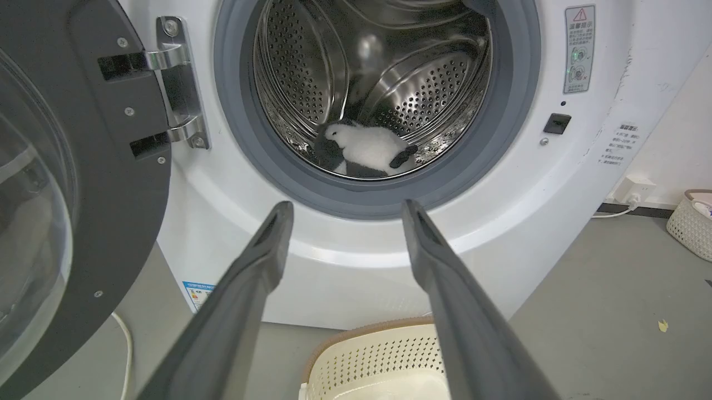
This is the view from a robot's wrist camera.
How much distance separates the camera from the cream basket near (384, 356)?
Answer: 47.1 cm
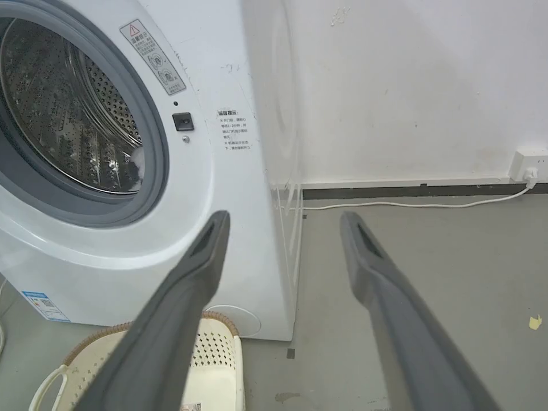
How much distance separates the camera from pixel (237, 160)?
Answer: 33.8 cm
